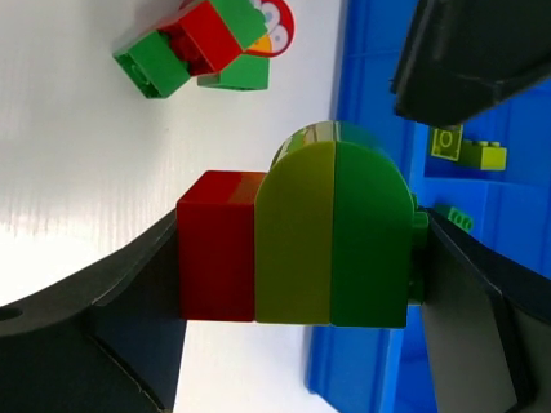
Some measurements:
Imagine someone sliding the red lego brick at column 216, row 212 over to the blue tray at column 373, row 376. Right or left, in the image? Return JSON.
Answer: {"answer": "right"}
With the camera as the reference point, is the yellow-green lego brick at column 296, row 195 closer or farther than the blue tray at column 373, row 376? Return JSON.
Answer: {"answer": "closer"}
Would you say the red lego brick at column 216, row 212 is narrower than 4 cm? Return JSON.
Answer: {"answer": true}
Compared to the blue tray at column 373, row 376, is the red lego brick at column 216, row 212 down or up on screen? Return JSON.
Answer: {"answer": "up"}
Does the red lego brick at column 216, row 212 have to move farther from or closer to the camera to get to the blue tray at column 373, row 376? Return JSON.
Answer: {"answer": "farther"}
